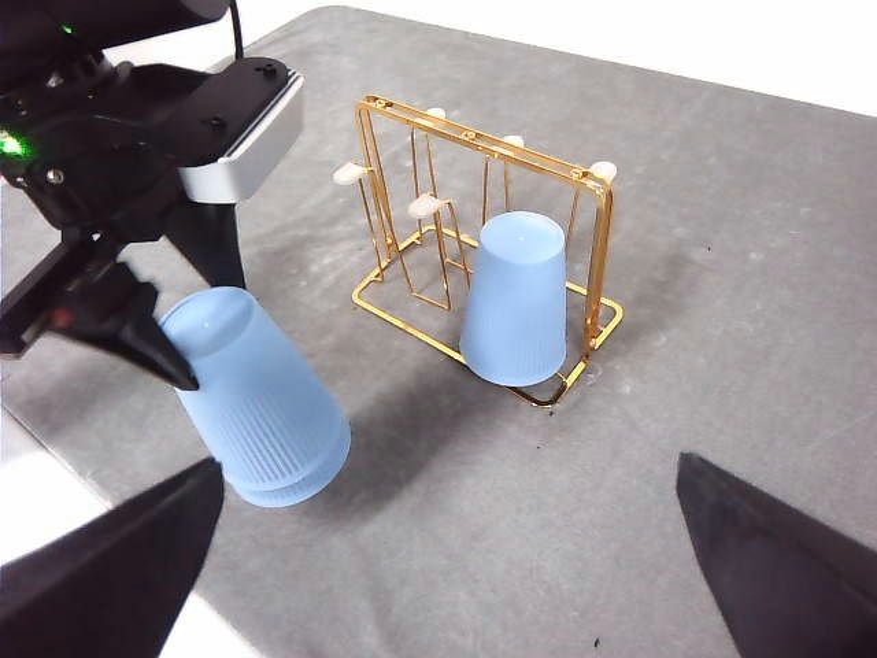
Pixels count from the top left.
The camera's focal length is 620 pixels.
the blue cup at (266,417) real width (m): 0.069
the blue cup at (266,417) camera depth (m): 0.343
